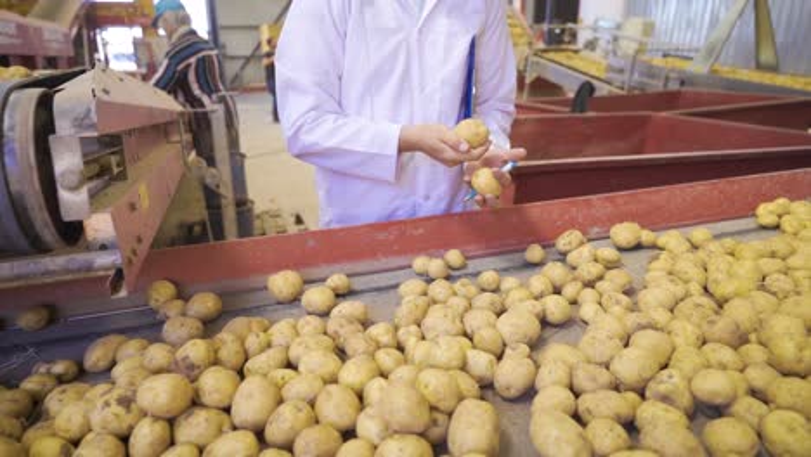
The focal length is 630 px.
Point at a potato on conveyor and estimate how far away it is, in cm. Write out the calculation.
Position in the image: (201, 426)
Opposite edges: (174, 431), (229, 421)
Size in the image = sqrt((229 - 174)**2 + (431 - 421)**2) = 56 px
Real size ~ 6.5 cm
Depth = focal length * real size / size in the image = 630 * 6.5 / 56 = 73.1 cm
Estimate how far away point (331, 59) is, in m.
0.920
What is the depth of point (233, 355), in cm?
78.4
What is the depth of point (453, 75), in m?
0.964
